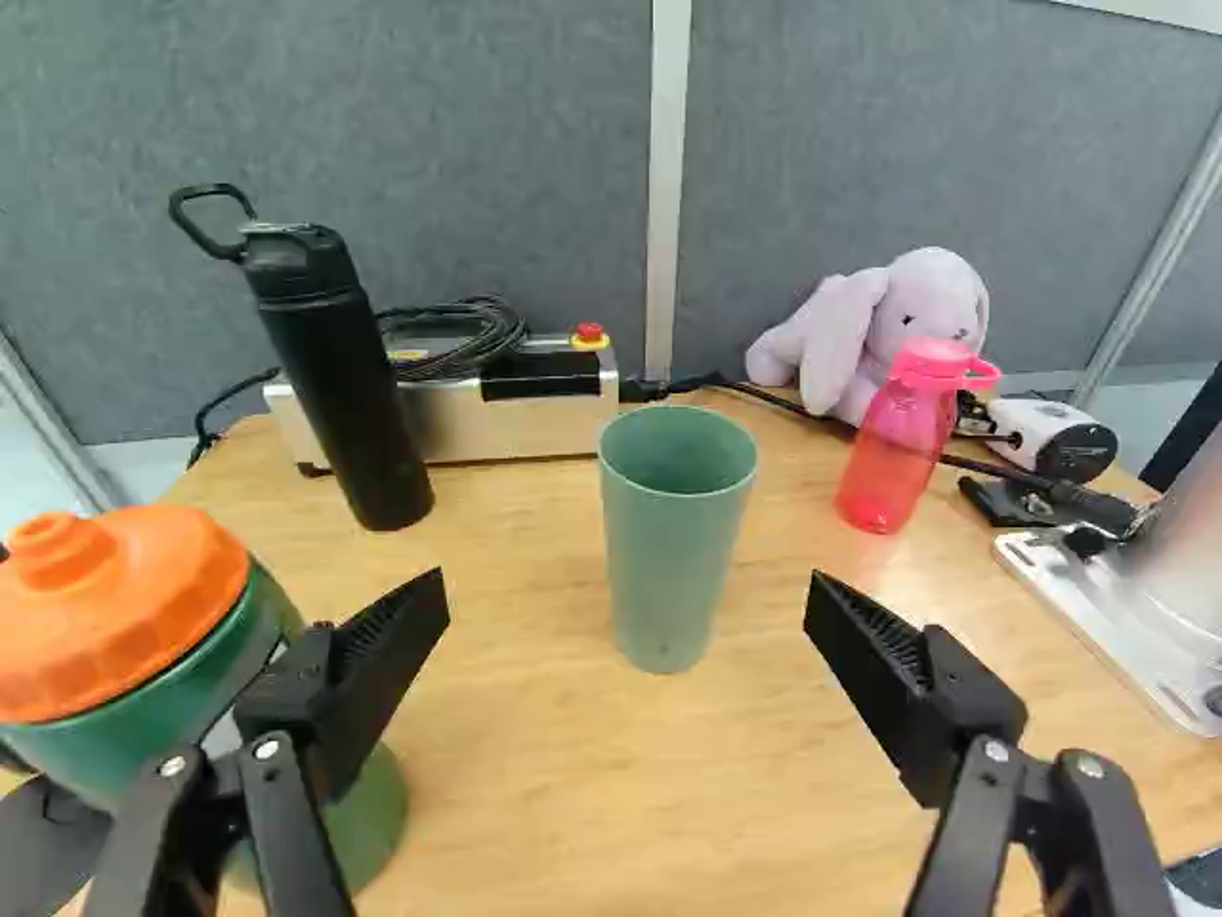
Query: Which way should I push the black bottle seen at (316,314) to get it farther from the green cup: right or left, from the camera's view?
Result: left
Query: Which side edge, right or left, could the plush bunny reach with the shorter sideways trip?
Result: right
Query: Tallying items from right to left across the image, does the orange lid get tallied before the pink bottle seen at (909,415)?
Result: no
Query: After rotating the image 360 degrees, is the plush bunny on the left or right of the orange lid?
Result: right
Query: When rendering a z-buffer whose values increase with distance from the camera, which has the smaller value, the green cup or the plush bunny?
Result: the green cup
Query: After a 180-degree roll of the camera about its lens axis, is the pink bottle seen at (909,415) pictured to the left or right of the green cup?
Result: left
